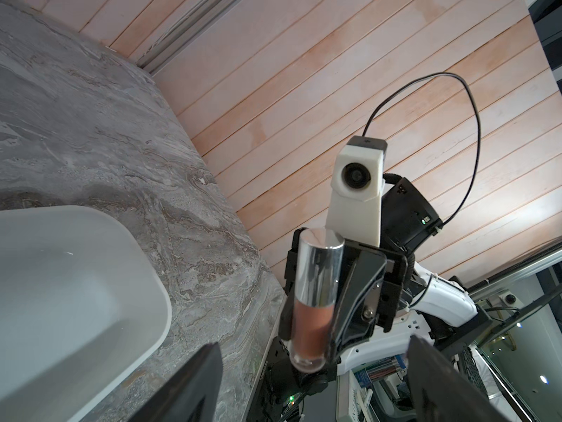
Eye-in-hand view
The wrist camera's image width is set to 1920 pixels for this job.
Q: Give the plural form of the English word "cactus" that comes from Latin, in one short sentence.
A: The Latin-derived plural of "cactus" is "cacti".
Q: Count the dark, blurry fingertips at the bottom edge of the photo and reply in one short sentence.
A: There are two dark, blurry fingertips at the bottom edge.
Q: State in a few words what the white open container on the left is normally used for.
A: Holding or storing items
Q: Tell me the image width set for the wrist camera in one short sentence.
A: The wrist camera's image width is set to 1920 pixels.
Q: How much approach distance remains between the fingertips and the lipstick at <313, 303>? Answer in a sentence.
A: That'd be 2.7 centimetres.
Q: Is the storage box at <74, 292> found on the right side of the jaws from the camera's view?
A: Nope.
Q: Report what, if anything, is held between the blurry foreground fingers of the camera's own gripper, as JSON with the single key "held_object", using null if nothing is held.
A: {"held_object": null}
